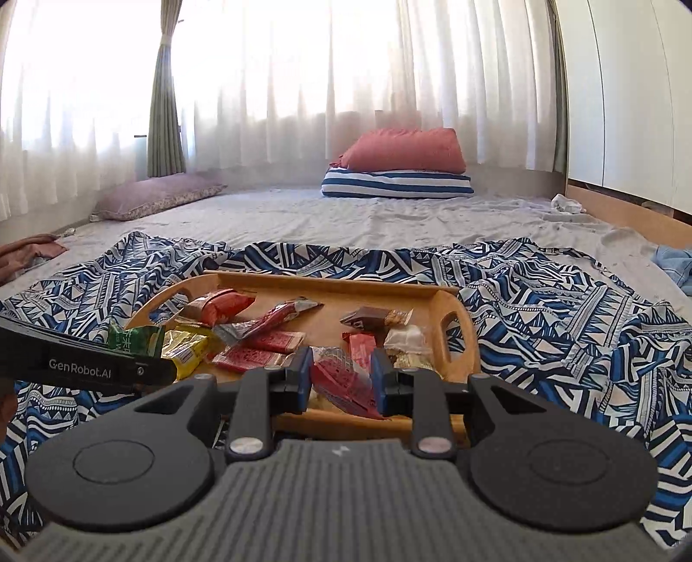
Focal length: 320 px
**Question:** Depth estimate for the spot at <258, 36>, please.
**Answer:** ~141.8 centimeters

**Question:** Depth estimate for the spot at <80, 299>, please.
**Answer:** ~43.1 centimeters

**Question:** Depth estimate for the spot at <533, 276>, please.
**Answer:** ~49.3 centimeters

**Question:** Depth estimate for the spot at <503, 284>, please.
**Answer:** ~42.8 centimeters

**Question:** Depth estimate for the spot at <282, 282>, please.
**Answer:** ~45.2 centimeters

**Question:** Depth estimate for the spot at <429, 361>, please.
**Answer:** ~27.8 centimeters

